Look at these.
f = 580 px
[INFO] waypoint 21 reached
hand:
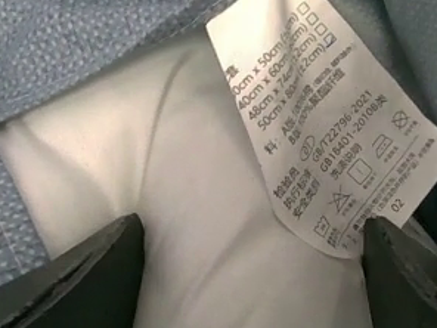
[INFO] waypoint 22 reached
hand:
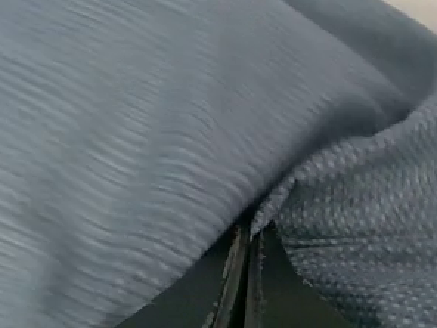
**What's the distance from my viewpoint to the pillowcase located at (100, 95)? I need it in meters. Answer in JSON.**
{"value_m": 0.240}

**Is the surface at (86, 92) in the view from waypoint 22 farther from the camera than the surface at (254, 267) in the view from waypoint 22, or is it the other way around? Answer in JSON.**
{"value": "surface at (86, 92) in the view from waypoint 22"}

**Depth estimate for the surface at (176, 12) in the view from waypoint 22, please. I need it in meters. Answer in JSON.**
{"value_m": 0.249}

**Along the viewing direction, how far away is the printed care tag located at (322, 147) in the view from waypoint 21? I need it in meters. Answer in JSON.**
{"value_m": 0.141}

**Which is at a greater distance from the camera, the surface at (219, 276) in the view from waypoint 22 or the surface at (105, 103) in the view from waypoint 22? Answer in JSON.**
{"value": "surface at (105, 103) in the view from waypoint 22"}

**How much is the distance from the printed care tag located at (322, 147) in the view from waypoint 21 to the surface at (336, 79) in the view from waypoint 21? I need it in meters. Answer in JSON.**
{"value_m": 0.017}

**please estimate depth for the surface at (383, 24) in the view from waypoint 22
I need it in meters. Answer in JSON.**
{"value_m": 0.273}

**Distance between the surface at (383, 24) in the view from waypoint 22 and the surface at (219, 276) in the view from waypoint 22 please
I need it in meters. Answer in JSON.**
{"value_m": 0.207}

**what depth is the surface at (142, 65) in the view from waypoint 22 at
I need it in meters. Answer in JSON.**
{"value_m": 0.241}

